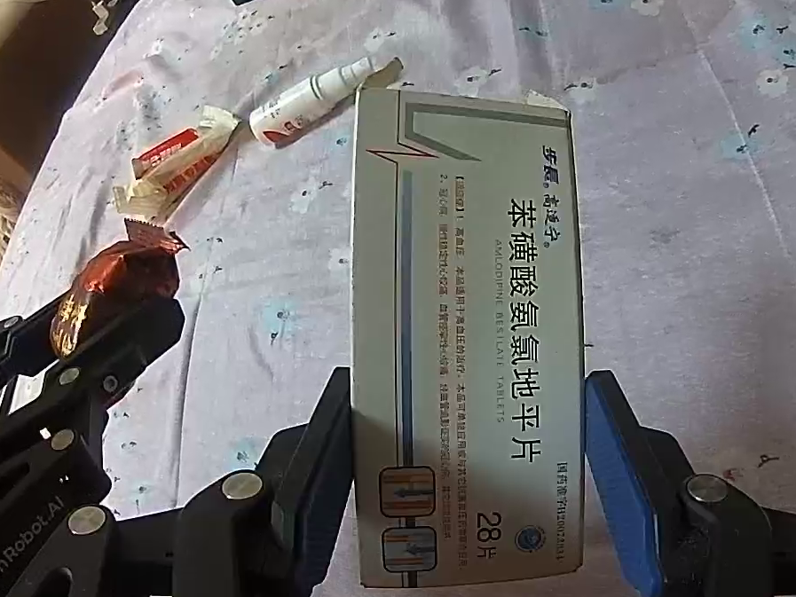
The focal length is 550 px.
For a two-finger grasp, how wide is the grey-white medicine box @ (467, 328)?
It measures about 4.6 centimetres.
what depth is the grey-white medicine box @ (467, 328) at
10.4 centimetres or so.
